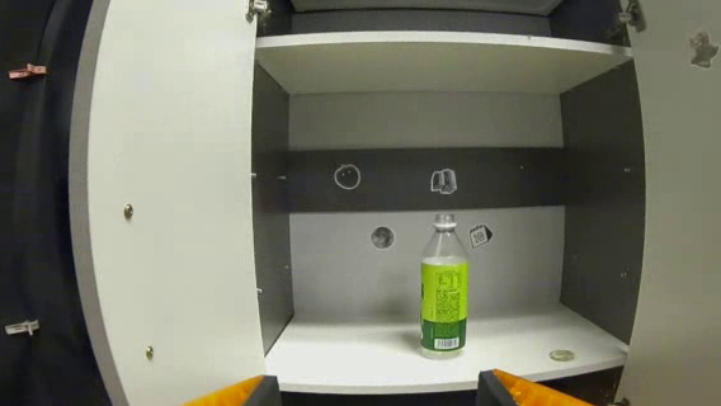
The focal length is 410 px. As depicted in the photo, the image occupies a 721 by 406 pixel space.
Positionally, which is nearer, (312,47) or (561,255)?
(312,47)

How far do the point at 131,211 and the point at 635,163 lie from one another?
0.547 m

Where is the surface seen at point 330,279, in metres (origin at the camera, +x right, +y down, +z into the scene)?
(-0.053, 0.152, 0.695)

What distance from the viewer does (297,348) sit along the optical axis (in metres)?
0.538

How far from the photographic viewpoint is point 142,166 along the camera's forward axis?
0.706 ft

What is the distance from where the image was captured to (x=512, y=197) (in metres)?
0.678

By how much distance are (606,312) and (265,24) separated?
674mm

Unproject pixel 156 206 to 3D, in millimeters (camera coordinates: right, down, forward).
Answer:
(-128, 3, 233)

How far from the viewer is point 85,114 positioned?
160mm

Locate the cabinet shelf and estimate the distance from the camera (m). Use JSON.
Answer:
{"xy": [353, 359], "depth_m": 0.502}

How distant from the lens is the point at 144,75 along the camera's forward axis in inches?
8.22

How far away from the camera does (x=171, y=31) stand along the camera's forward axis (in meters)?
0.234

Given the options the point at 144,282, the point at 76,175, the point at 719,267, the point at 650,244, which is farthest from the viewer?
the point at 650,244

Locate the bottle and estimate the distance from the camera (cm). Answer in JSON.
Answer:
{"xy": [443, 287], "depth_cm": 49.7}

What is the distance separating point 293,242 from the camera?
2.279ft

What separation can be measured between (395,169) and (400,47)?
0.875 ft

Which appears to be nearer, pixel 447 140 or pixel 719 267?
pixel 719 267

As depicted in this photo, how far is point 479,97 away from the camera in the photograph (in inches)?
26.75

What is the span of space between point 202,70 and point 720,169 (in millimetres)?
479
